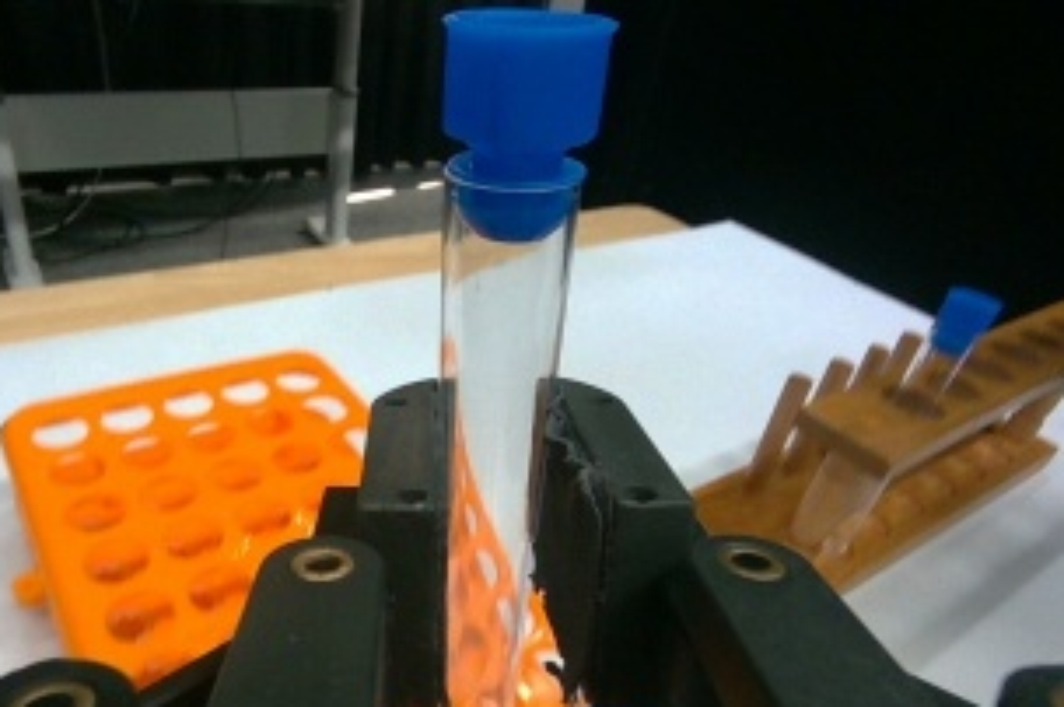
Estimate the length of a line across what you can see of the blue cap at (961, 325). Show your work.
Physical size ≈ 2.2 cm
Endpoints: (948, 352), (978, 292)
Size in the image = √((978 − 948)² + (352 − 292)²) = 67 px
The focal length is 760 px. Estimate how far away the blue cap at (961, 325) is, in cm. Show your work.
Distance = focal length × physical size ÷ size in the image = 760 × 2.2 ÷ 67 = 25.0 cm
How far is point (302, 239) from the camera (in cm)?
204.3
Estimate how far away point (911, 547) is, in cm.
33.4
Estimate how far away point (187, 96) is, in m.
1.614
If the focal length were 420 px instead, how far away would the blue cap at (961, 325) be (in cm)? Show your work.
Distance = focal length × physical size ÷ size in the image = 420 × 2.2 ÷ 67 = 13.8 cm
